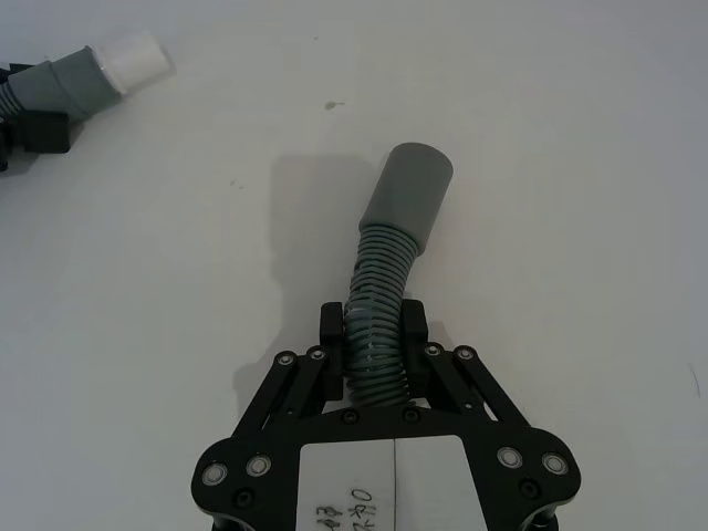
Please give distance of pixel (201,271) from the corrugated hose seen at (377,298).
Looks like 3in.
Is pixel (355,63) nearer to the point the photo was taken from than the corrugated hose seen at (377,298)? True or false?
false
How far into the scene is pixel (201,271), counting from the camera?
Pixel (201,271) sits about 7in away.
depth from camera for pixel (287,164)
Somewhere near 7in.
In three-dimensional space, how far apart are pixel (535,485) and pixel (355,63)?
My estimate is 7in.
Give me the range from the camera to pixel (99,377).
It's roughly 6in from the lens.
